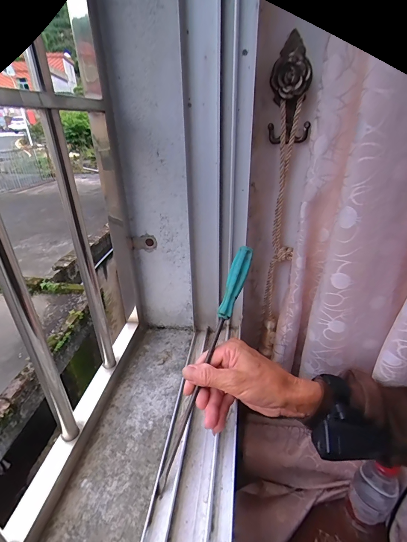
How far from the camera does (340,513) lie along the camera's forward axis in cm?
53.6

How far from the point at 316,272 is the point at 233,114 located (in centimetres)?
29.6

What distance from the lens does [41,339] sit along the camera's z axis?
0.931ft

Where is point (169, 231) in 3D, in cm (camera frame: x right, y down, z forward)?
(-5.6, -6.5, 47.1)

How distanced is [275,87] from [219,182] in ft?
0.46

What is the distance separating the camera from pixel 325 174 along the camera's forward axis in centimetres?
38.8

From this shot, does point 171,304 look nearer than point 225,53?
No

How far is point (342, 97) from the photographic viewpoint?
334mm

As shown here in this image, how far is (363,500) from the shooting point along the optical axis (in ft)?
1.60

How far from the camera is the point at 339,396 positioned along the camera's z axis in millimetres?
317

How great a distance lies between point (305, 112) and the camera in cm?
39.5

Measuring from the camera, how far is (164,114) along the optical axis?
1.273ft

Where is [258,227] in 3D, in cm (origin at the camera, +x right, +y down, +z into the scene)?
(9.8, -7.7, 50.6)

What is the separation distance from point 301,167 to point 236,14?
7.58 inches

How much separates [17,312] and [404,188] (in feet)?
1.26

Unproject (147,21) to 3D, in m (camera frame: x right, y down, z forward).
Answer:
(-0.067, -0.300, 0.344)

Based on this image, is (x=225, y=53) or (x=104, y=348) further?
(x=104, y=348)

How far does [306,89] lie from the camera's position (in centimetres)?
38.5

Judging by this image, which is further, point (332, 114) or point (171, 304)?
point (171, 304)

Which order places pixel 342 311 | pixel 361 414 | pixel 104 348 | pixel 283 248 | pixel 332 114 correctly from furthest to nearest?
1. pixel 283 248
2. pixel 104 348
3. pixel 342 311
4. pixel 332 114
5. pixel 361 414

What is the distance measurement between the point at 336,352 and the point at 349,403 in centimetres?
14.7

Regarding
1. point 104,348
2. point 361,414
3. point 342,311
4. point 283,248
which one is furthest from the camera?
point 283,248

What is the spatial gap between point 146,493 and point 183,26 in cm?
51.6
